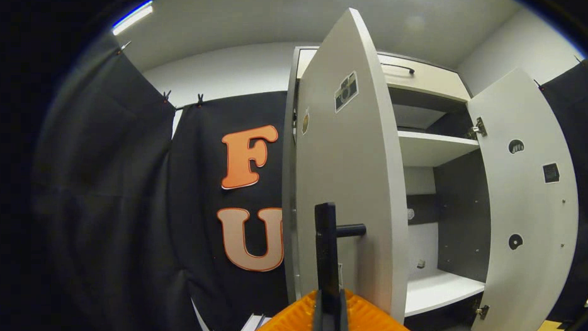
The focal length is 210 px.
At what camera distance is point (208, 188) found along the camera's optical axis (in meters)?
0.388

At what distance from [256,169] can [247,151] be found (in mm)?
48

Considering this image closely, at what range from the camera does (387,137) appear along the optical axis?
0.092m

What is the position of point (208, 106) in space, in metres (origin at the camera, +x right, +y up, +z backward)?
(-0.211, 0.166, -0.441)

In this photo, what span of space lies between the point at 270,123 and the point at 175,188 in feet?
0.826

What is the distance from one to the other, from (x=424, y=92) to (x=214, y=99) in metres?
0.444

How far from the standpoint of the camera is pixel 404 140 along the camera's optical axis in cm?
19.0

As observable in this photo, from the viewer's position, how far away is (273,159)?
1.320 ft

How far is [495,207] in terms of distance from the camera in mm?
139

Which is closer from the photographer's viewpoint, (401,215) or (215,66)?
(401,215)

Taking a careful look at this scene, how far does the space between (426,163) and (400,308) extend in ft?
0.915

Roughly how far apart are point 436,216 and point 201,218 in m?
0.452

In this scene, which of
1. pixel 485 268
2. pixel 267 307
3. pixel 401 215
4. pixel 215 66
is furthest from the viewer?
pixel 215 66

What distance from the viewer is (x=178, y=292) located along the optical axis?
0.292 m

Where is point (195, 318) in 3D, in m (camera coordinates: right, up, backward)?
(-0.253, -0.367, -0.287)

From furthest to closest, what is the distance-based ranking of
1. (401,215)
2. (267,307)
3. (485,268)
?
(267,307), (485,268), (401,215)

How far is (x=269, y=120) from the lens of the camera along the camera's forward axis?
0.427m

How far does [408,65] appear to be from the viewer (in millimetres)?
215

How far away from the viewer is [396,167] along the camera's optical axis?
3.47 inches

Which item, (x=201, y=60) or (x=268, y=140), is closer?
(x=268, y=140)

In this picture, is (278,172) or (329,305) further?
(278,172)

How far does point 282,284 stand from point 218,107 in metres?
0.462

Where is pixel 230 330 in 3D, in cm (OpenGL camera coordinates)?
(-18.3, -42.4, -30.8)
